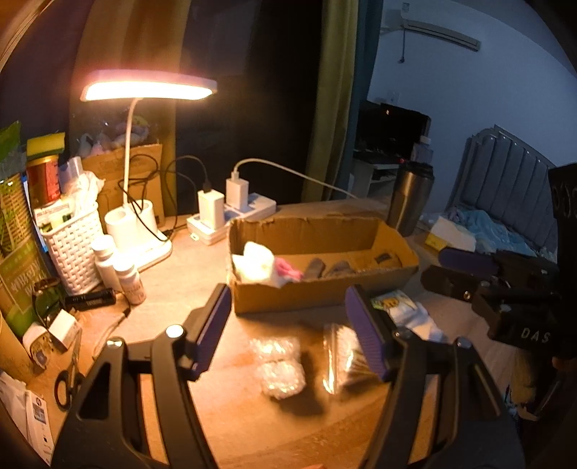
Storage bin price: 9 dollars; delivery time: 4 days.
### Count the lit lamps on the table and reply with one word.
One

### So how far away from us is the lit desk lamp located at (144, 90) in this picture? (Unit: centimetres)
about 14.9 centimeters

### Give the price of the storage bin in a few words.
9 dollars

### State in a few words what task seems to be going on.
Sorting small soft items into a box

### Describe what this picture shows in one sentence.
A black gripper reaches over a wooden table with an open cardboard box, small soft bundles, a lit lamp and assorted household clutter, with a bed in the background.

